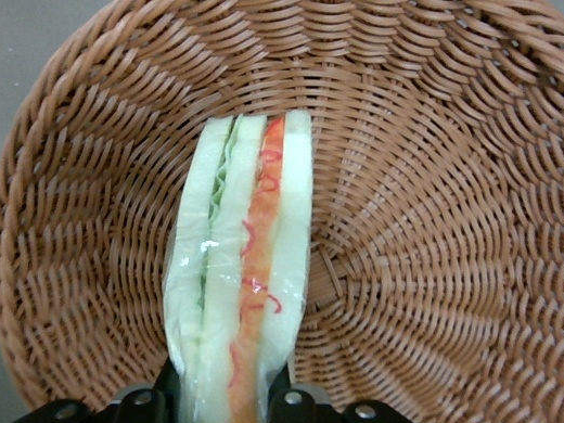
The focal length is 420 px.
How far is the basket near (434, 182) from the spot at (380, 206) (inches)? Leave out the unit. 1.1
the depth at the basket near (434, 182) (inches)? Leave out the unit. 8.3
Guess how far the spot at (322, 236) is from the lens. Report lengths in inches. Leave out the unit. 8.6
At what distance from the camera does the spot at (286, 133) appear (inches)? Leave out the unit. 6.7
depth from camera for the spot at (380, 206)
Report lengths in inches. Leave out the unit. 8.5
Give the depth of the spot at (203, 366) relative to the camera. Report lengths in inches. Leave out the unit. 5.0
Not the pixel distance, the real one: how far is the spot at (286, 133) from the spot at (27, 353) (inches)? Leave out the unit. 6.4
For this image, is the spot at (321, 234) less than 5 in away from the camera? no
